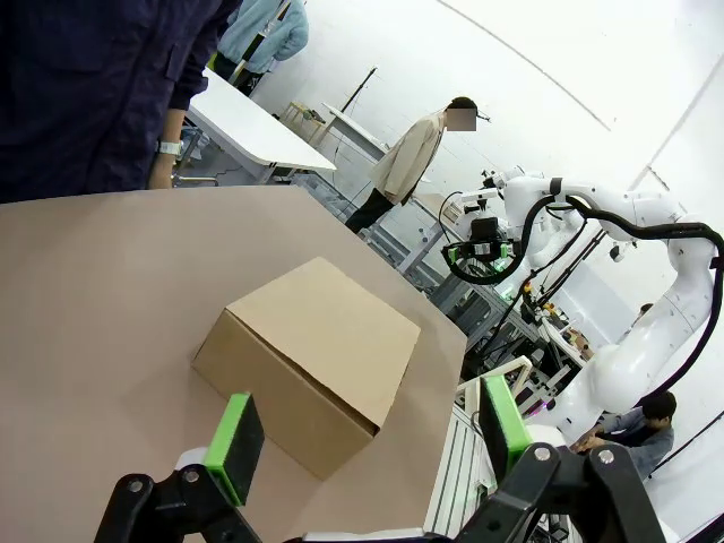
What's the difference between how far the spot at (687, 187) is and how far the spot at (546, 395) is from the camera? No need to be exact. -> About 63 cm.
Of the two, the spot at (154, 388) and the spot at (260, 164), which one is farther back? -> The spot at (260, 164).
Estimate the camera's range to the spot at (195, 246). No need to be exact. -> About 55 cm.
